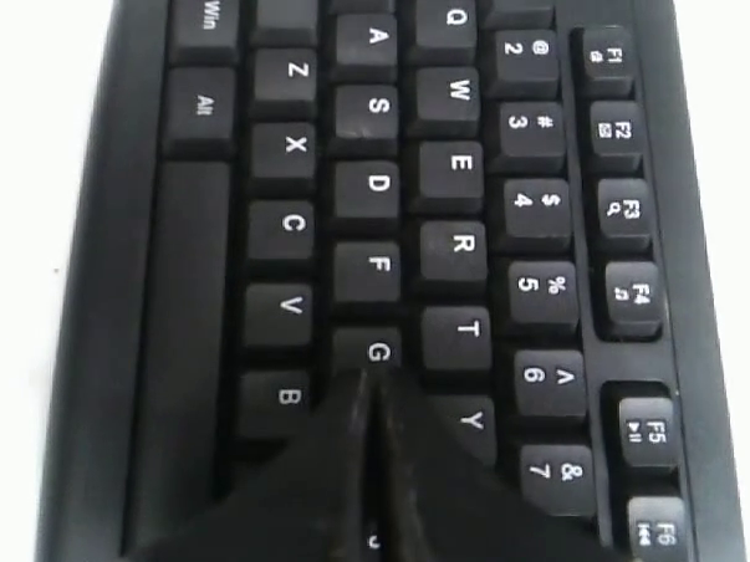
What translation, sideways and vertical only, points the jaws at the keyboard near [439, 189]? (in inches)
Right: 0.6 inches / up: 1.7 inches

Forward distance along the gripper's pointing direction, fingertips to the keyboard? (in inches)
1.3 inches

